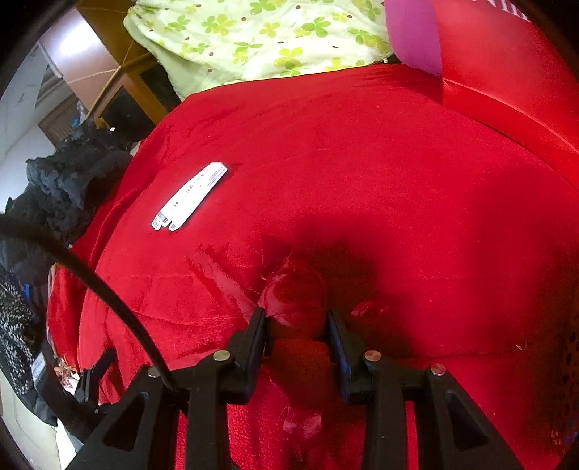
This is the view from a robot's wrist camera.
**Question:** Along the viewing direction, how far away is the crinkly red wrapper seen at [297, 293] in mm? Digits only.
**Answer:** 113

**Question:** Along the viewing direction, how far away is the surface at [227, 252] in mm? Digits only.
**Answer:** 191

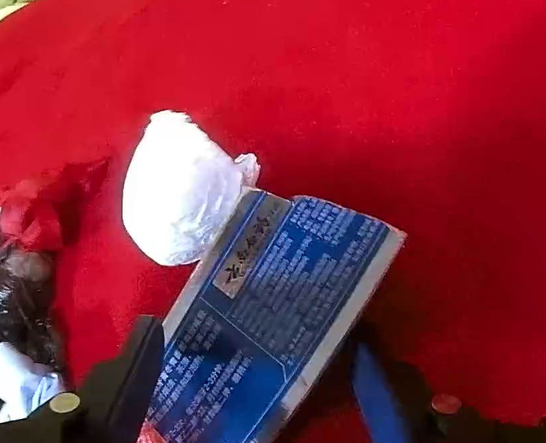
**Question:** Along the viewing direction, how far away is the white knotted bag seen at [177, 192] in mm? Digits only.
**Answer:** 116

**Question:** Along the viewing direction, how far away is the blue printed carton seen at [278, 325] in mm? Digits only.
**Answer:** 109

